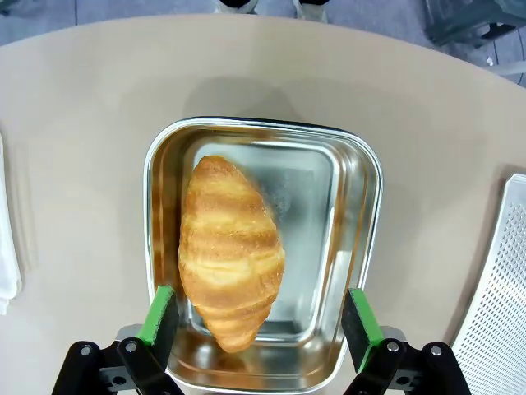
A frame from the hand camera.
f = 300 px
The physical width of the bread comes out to 6.6cm.
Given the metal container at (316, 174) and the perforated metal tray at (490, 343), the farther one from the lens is the perforated metal tray.
